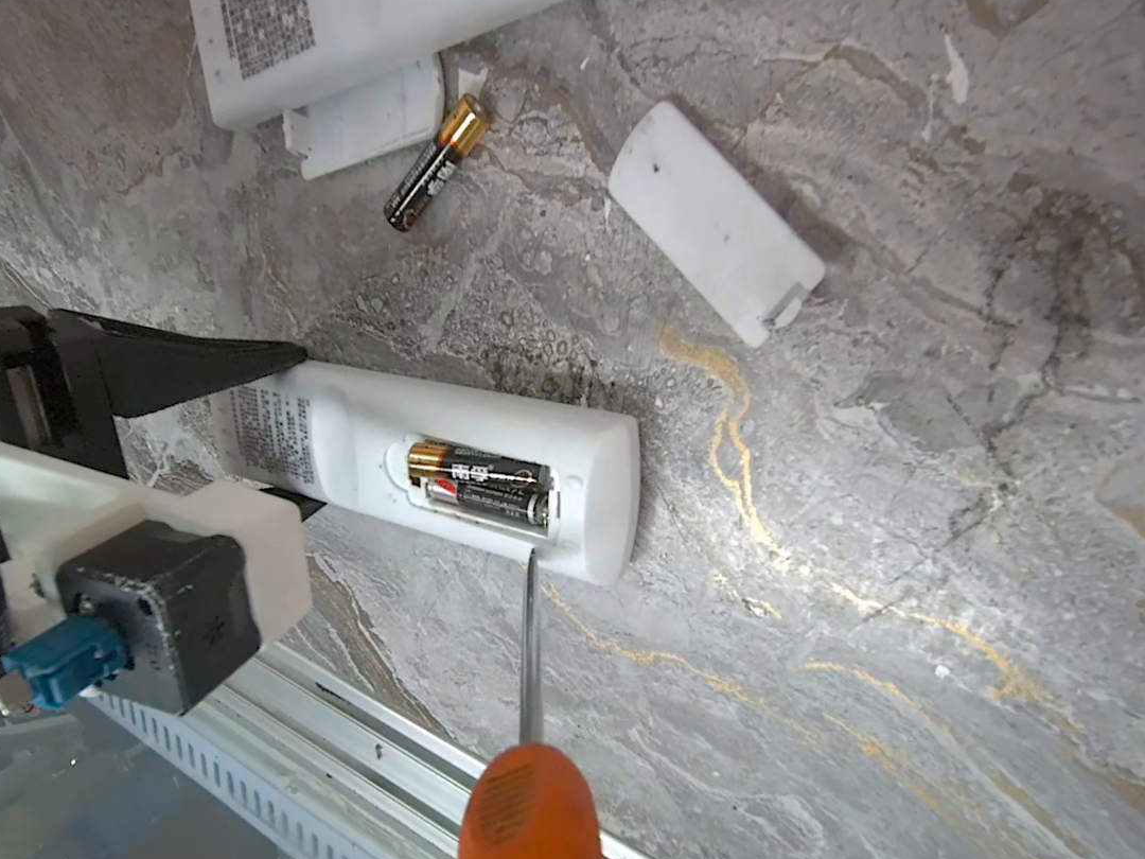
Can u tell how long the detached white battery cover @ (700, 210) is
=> 0.061 meters.
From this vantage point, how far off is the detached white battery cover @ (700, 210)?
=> 0.178 meters.
